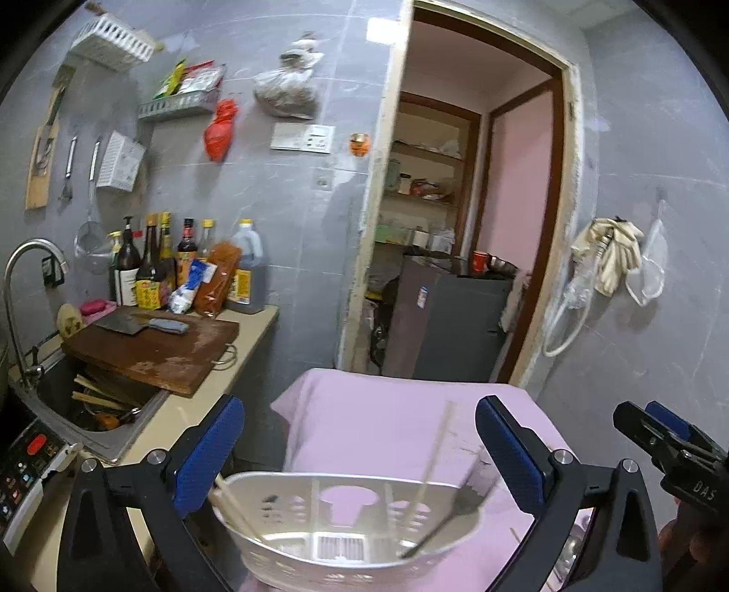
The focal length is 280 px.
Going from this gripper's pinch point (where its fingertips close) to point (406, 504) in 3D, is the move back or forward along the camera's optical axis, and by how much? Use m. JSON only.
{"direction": "forward", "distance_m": 0.063}

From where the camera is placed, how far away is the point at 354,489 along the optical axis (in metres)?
0.21

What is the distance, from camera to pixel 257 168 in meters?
0.68

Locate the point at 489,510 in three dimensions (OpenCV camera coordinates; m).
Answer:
(0.168, 0.249, 0.272)

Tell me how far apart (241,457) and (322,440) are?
908mm

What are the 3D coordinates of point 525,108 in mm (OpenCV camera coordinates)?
(1005, -1274, 1124)

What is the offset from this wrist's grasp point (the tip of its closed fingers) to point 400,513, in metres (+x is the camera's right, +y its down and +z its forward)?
(0.035, 0.135, 0.068)

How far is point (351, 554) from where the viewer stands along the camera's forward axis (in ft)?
0.67

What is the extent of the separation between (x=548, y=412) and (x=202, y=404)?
3.866ft

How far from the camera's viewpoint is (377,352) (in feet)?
6.51

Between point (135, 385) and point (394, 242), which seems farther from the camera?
point (394, 242)

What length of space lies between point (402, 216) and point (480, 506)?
2.12 metres

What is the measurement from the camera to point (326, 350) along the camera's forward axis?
35.06 inches

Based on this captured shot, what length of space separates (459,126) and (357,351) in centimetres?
194.4

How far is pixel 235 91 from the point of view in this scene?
1.894 ft

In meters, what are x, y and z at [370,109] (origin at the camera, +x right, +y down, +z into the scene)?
(0.029, -0.596, 0.640)

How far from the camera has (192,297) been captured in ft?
2.11

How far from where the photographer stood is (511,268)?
1278 millimetres

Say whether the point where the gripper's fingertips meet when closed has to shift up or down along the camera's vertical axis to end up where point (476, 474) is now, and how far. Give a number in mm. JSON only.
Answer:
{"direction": "down", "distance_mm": 76}

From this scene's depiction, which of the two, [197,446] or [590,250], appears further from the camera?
[590,250]

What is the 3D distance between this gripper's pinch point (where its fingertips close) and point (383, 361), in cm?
171.3

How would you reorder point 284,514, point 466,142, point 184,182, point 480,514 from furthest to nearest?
point 466,142 > point 184,182 > point 284,514 > point 480,514

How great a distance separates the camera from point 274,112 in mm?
586

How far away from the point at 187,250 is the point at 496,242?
1645 mm

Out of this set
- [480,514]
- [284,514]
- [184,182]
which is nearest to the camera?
[480,514]

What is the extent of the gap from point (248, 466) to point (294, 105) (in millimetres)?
1309

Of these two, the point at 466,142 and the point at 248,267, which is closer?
the point at 248,267
